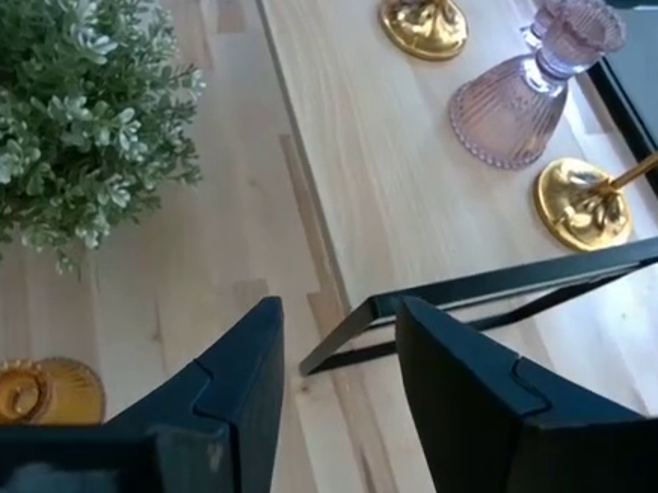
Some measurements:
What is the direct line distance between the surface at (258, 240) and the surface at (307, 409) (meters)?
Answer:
I get 0.142 m.
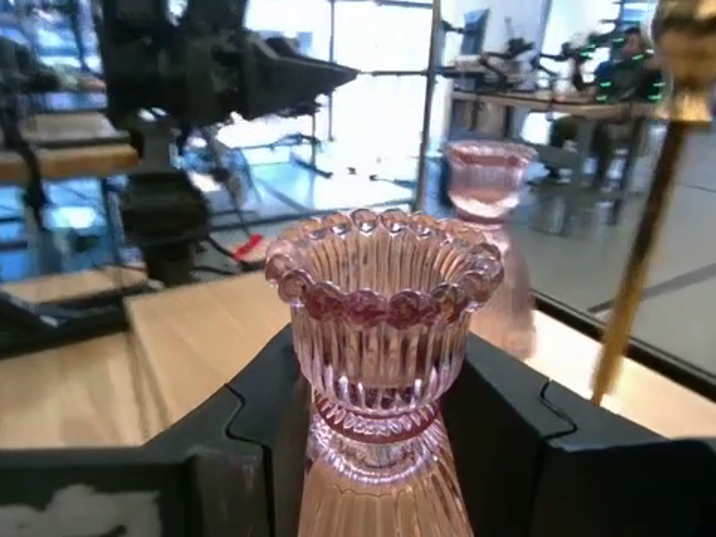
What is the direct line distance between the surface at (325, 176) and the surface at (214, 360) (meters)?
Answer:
I get 3.894 m.
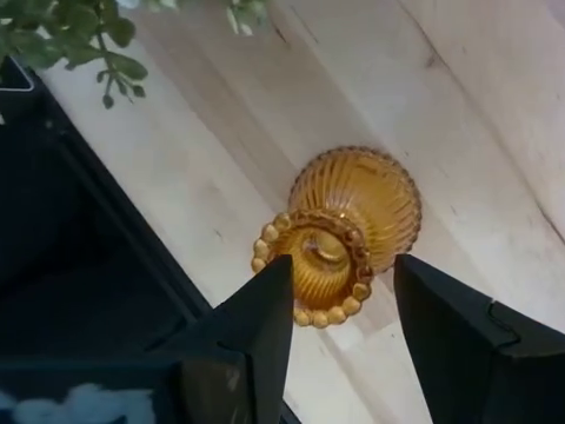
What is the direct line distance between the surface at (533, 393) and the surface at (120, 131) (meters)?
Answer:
I get 0.241 m.
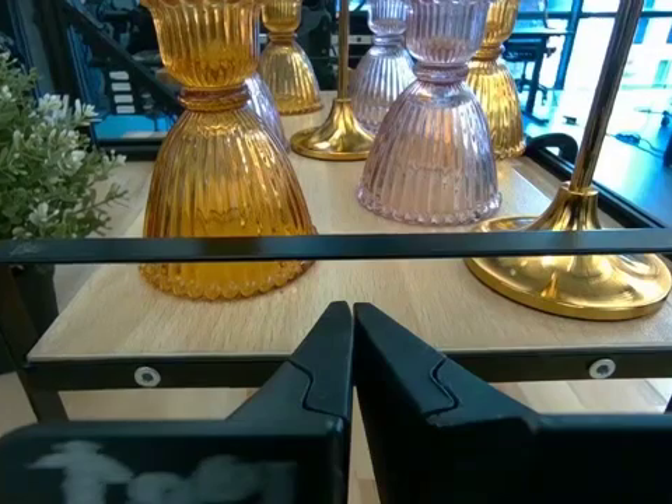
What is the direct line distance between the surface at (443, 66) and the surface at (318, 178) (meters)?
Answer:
I get 0.086 m.
